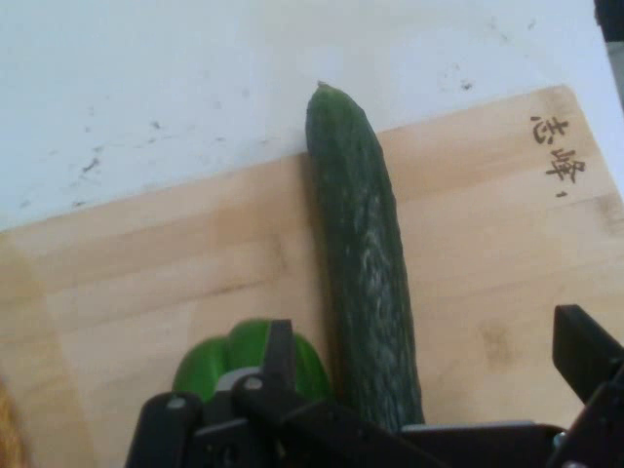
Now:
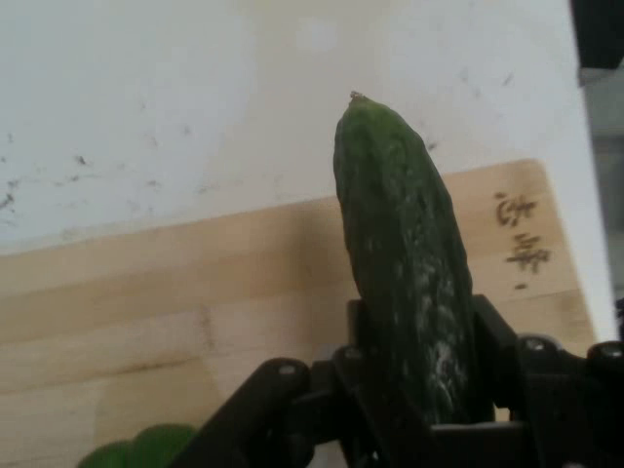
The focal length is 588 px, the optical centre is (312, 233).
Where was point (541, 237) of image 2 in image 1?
[576, 150]
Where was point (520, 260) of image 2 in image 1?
[558, 172]
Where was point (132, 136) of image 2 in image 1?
[197, 101]
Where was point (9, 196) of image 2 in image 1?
[94, 160]
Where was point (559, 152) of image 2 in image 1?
[585, 80]
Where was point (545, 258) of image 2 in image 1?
[581, 168]
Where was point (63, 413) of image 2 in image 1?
[161, 333]
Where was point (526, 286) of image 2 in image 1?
[566, 193]
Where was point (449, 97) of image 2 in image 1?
[480, 41]
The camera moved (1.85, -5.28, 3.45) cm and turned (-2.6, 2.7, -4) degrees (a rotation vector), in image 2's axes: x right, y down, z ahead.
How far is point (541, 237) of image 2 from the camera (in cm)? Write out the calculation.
Same point in image 1: (576, 150)
Lens distortion: small
Corrected for the turn = (576, 150) rotated by (2.6, -2.7, 4) degrees = (551, 142)
Parallax in y = 142 − 237 = -95 px
Pixels from centre = 142 − 233 = -91 px
Depth = (focal length × move down − pixels from centre × move ahead) / parallax = (588 × (-5.28) − (-91) × 3.45) / (-95) = (-3104.64 − (-313.95)) / (-95) = -2790.69 / (-95) = 29.4 cm
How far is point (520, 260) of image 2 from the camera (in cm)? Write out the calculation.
Same point in image 1: (558, 172)
Lens distortion: small
Corrected for the turn = (558, 172) rotated by (2.6, -2.7, 4) degrees = (532, 162)
Parallax in y = 162 − 260 = -98 px
Pixels from centre = 162 − 233 = -71 px
Depth = (focal length × move down − pixels from centre × move ahead) / parallax = (588 × (-5.28) − (-71) × 3.45) / (-98) = (-3104.64 − (-244.95)) / (-98) = -2859.69 / (-98) = 29.2 cm
